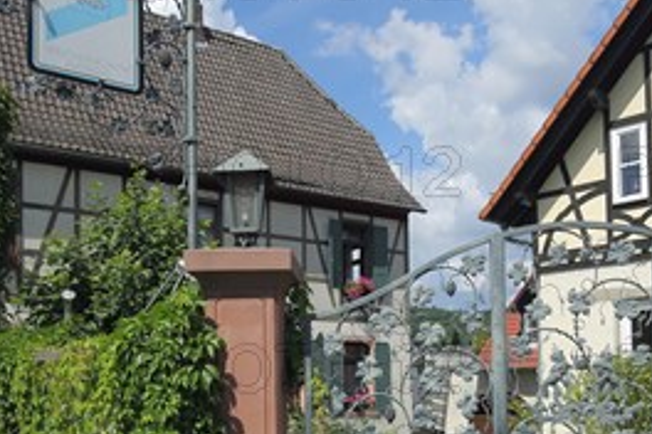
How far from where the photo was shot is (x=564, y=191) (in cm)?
1506

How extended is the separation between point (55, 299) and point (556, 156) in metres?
7.69

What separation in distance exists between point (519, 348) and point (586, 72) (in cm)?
946

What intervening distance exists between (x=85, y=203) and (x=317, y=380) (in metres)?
16.2

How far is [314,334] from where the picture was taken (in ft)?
19.6

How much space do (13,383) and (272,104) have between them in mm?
19318

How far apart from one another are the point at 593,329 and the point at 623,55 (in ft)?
13.1

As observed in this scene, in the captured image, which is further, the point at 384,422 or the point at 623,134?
the point at 623,134

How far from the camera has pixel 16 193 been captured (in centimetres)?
1830

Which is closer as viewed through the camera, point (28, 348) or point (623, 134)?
point (28, 348)

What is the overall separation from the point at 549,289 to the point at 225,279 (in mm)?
9709

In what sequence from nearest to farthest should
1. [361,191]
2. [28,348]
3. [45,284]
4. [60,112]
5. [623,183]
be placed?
[28,348] < [45,284] < [623,183] < [60,112] < [361,191]

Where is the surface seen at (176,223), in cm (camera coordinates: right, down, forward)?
(-168, 7, 1154)

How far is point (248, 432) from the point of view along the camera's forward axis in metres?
5.60

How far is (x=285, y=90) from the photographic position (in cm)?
2813

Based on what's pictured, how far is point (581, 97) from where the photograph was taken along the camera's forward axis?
14.7 m

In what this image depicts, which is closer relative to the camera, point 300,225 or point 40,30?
point 40,30

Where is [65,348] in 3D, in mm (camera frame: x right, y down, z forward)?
(-1811, 922, 7152)

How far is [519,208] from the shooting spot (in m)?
15.8

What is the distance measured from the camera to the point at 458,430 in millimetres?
5804

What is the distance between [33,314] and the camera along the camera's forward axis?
11.7m

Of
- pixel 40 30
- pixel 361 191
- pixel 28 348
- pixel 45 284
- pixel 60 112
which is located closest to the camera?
pixel 40 30

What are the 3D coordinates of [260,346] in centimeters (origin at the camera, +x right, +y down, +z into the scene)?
(-36, 72, 564)
